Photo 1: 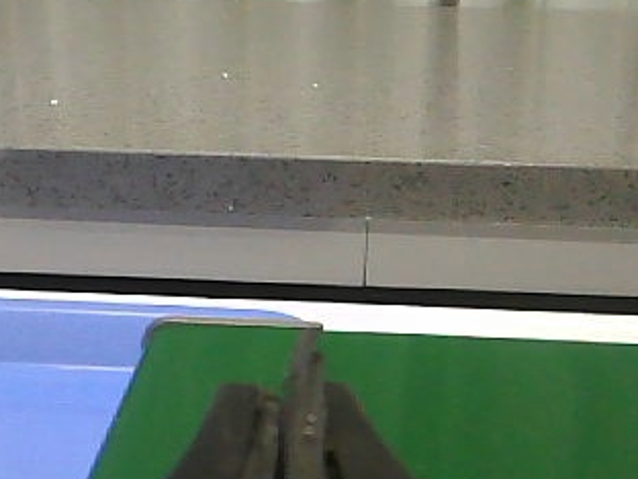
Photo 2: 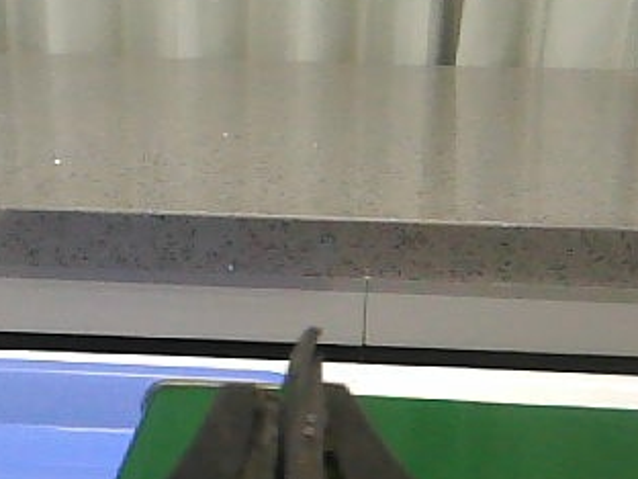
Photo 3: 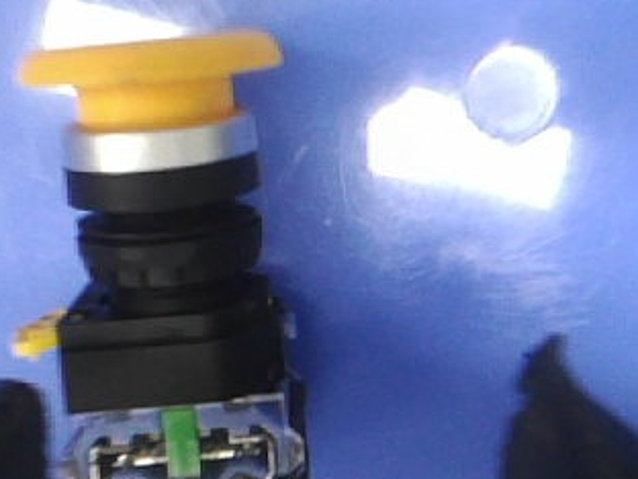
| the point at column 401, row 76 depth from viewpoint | 6.7 inches |
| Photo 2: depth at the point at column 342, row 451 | 3.9 inches |
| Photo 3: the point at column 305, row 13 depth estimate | 6.7 inches |
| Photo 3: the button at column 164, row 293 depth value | 5.9 inches |
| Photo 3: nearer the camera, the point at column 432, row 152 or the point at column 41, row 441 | The point at column 41, row 441 |
